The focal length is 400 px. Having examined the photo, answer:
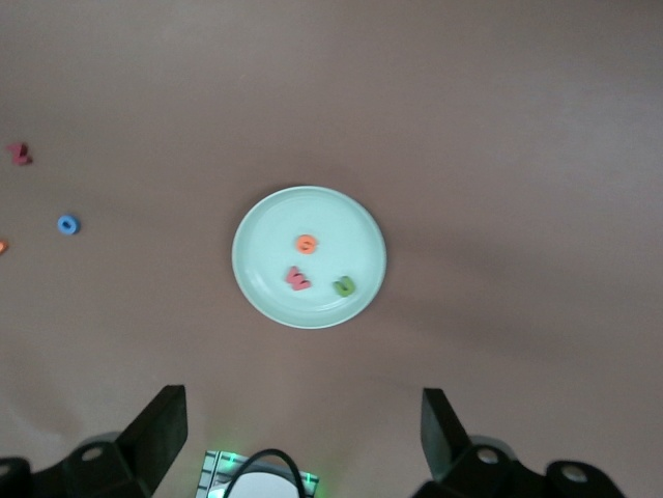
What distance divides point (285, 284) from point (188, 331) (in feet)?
0.556

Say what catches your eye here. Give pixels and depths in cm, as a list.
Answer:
- green plate (254, 259): 54.1 cm

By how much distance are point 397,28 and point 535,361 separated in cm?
49.2

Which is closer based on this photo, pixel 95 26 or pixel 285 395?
pixel 95 26

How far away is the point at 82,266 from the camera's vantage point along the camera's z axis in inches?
22.15

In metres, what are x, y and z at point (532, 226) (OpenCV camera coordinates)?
(0.262, -0.032, 0.525)

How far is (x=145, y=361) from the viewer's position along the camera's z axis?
0.610 meters

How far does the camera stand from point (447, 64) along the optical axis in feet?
1.529

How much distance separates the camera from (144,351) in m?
0.604

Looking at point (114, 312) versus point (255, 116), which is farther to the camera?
point (114, 312)

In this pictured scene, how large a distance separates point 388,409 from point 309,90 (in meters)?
0.476

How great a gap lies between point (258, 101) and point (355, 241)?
213mm

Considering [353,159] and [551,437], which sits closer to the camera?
[353,159]

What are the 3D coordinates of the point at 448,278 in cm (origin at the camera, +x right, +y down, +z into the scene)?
(15.7, 3.8, 55.2)

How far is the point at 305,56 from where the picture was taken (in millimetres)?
468

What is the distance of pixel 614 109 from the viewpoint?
0.476 metres

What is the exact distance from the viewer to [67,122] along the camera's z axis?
500 mm

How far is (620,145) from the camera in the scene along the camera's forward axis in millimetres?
490
